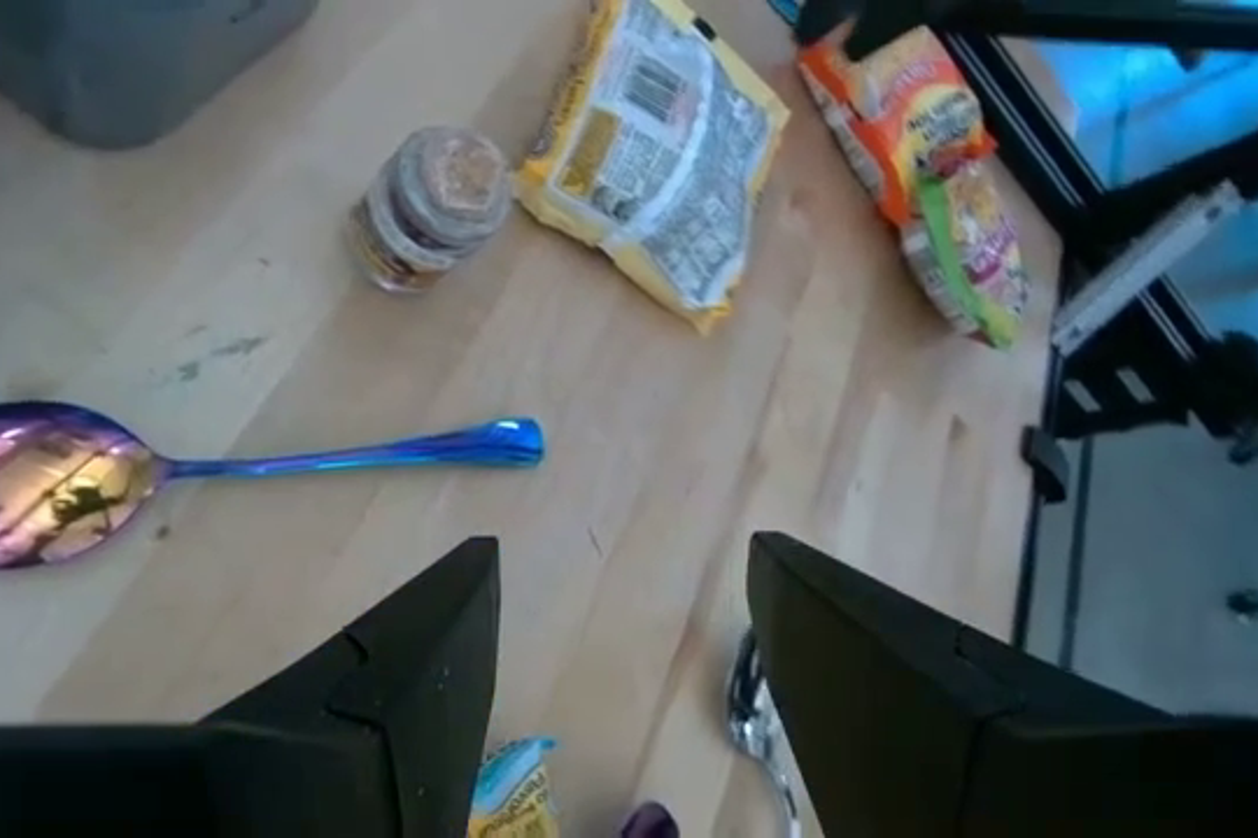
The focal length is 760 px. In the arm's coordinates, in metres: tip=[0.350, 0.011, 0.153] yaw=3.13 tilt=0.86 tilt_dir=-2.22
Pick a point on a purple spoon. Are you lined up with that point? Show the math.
Purple spoon: pixel (8, 487)
Going straight down, the gripper lands at: (296, 612)
Offset right in the picture ≈ -0.079 m
Offset up in the picture ≈ 0.028 m
Picture right, in the arm's axes = (cos(yaw), sin(yaw)) = (cos(3.13), sin(3.13)) = (-1.000, 0.012)
Picture up, in the arm's axes = (-sin(yaw), cos(yaw)) = (-0.012, -1.000)
Move = offset right × picture right + offset up × picture up = -0.079 × (-1.000, 0.012) + 0.028 × (-0.012, -1.000) = (0.079, -0.029) m
New position = tip + move = (0.350, 0.011) + (0.079, -0.029) = (0.429, -0.018) m
Length of the move = √(0.079² + (-0.029)²) = 0.084 m
Lined up (within 0.02 m)? 0.084 ≥ 0.02, so no
